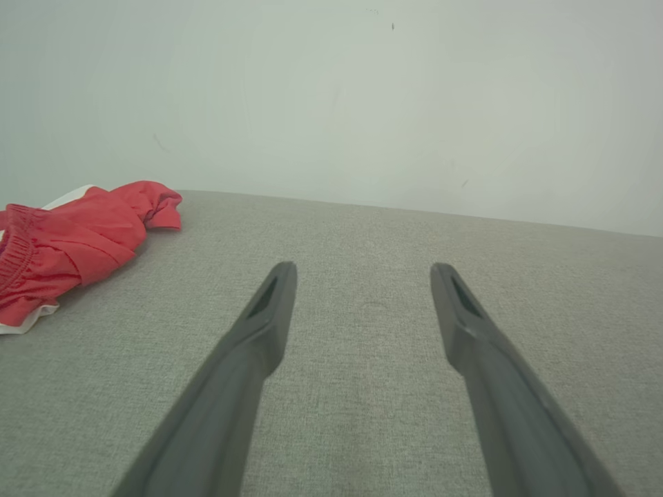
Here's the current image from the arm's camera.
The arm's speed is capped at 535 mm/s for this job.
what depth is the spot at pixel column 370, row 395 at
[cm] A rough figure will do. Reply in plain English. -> Looking through the camera, the spot at pixel column 370, row 395 is about 22 cm away.
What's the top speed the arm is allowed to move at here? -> The arm's speed is capped at 535 mm/s.
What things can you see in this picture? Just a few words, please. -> Crumpled fabric item, two gripper fingers, grey surface, pale wall
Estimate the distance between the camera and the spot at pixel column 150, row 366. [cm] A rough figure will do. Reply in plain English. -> Measured from the camera, the spot at pixel column 150, row 366 is 23 cm away.
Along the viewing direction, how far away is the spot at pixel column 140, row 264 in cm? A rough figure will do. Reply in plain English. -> The spot at pixel column 140, row 264 has a depth from the camera of 32 cm.
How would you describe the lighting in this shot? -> The lighting is soft and fairly dim, with no harsh shadows.
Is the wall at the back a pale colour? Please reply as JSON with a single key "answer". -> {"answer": "yes"}
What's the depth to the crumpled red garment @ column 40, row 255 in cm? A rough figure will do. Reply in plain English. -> The crumpled red garment @ column 40, row 255 lies at roughly 25 cm from the camera.
